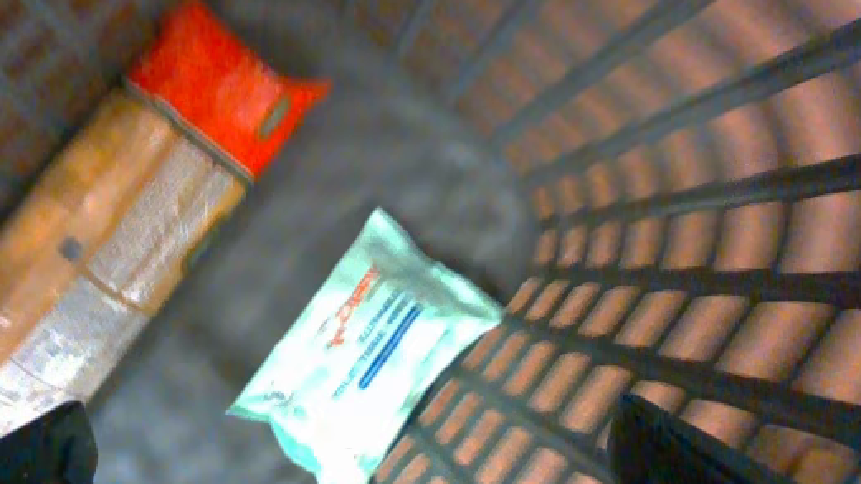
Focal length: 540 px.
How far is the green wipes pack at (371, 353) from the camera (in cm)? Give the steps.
True size ≈ 12.7 cm
Opposite edges: (293, 458), (438, 264)
Size in the image = √((438 − 293)² + (458 − 264)²) = 242 px
Distance = focal length × true size ÷ size in the image = 540 × 12.7 ÷ 242 = 28.3 cm
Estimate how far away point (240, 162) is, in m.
0.265
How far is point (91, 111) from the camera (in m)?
0.278
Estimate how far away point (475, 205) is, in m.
0.303
